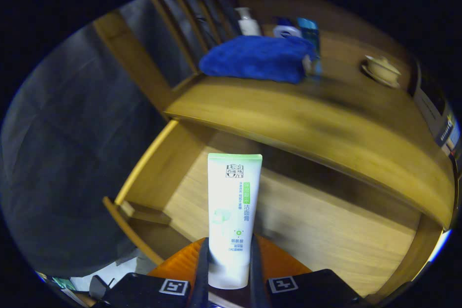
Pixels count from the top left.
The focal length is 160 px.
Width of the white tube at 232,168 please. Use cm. I'd estimate 3.2 cm.
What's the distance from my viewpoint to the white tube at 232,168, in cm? That's 11.0 cm.
